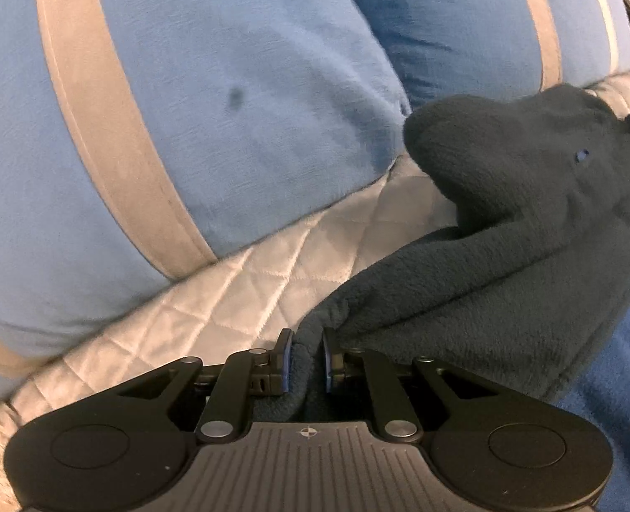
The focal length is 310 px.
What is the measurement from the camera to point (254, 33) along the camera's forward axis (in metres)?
0.160

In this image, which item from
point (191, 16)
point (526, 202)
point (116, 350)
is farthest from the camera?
point (116, 350)

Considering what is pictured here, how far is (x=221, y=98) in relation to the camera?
169 millimetres

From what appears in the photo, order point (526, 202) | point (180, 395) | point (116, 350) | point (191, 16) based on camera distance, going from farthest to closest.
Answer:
point (116, 350), point (191, 16), point (526, 202), point (180, 395)

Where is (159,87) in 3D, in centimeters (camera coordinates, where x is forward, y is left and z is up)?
(15.1, 9.4, 10.4)

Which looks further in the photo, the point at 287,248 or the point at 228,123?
the point at 287,248

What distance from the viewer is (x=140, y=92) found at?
0.483 feet

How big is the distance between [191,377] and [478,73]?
1.058 ft

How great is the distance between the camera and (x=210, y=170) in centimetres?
18.9

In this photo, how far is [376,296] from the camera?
0.413 ft

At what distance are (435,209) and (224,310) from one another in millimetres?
148

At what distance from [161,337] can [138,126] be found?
0.455 feet

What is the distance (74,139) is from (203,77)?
91mm

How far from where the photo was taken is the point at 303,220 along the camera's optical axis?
221 millimetres

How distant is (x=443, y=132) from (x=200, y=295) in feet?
0.585

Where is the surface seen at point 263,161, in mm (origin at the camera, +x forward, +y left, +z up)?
(200, 34, 64)

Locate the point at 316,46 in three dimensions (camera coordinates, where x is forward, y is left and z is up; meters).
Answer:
(0.176, -0.002, 0.144)

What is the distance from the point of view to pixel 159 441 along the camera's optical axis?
51mm

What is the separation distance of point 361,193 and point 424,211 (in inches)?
2.04

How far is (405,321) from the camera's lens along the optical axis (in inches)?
4.86

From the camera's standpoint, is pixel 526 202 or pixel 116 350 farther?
pixel 116 350

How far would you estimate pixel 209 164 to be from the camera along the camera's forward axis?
0.187 meters
